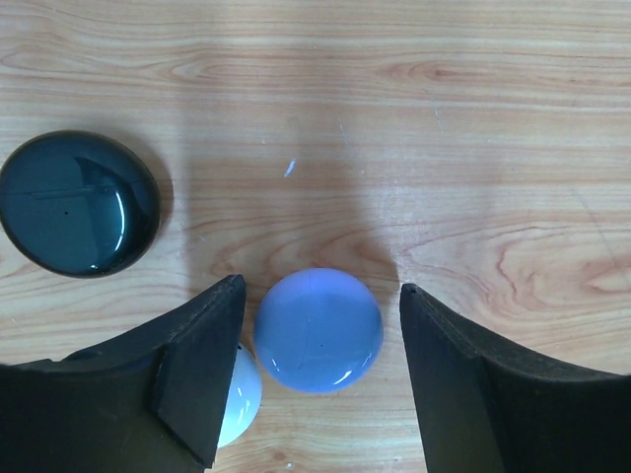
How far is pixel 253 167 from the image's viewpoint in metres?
0.141

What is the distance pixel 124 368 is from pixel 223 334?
5.9 centimetres

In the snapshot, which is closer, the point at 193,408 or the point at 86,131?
the point at 193,408

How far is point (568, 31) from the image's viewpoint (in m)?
0.139

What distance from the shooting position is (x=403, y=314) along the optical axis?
14.1cm

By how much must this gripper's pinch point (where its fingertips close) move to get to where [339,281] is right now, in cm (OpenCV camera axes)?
(0.7, -0.4, -1.1)

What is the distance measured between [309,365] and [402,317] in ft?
0.126

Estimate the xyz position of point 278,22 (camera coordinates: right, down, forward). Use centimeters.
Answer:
(-1.5, -7.4, 13.0)

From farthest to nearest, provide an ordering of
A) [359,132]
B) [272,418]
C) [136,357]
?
[272,418], [359,132], [136,357]

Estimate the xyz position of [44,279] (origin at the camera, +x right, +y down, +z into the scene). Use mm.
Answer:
(-105, 15, 144)

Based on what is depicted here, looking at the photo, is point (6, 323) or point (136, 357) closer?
point (136, 357)

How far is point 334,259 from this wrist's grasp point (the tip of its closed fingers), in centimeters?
1.3

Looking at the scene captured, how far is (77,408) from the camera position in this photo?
5.2 centimetres

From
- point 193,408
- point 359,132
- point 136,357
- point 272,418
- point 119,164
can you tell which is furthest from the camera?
point 272,418

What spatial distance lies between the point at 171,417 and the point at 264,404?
0.091m

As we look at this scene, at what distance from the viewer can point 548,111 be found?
0.480 feet

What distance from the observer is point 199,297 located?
120mm

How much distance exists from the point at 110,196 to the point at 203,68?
5.3 cm

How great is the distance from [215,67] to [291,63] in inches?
1.03

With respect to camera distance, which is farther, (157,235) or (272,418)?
(272,418)

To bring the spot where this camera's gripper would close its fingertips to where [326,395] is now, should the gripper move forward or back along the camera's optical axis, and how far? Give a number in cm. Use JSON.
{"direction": "forward", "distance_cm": 1.9}

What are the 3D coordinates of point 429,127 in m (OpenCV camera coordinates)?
(0.040, -0.042, 0.143)

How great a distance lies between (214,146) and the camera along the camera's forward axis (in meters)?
0.138

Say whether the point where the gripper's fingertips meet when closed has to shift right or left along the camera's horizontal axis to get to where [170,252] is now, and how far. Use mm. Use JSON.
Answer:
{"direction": "left", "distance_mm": 57}

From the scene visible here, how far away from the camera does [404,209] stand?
150 millimetres

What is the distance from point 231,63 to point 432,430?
0.130 m

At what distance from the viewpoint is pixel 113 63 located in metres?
0.128
